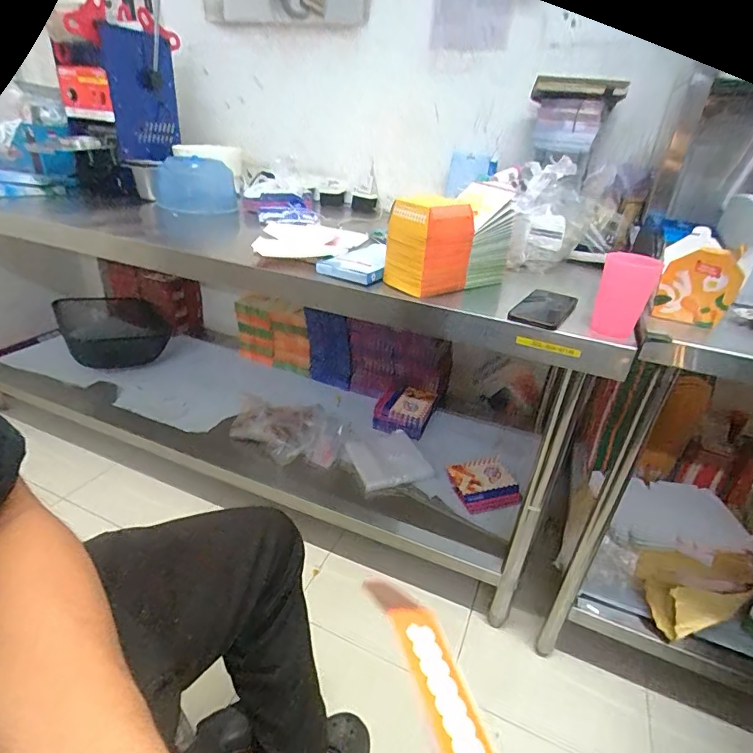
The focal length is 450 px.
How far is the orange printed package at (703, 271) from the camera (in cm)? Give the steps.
Edges: (707, 227), (682, 323)
Actual size: about 15.0 cm
Size in pixels = sqrt((707 - 682)^2 + (323 - 227)^2) = 99 px
Depth = focal length * actual size / size in pixels = 450 * 15.0 / 99 = 68.2 cm
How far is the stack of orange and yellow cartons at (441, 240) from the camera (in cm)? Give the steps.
Edges: (386, 240), (511, 240)
Actual size: about 23.3 cm
Size in pixels = 511 - 386 = 125 px
Depth = focal length * actual size / size in pixels = 450 * 23.3 / 125 = 83.9 cm
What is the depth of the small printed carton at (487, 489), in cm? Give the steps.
Edges: (454, 492), (514, 478)
Actual size: about 17.3 cm
Size in pixels = sqrt((514 - 454)^2 + (492 - 478)^2) = 62 px
Depth = focal length * actual size / size in pixels = 450 * 17.3 / 62 = 125.6 cm
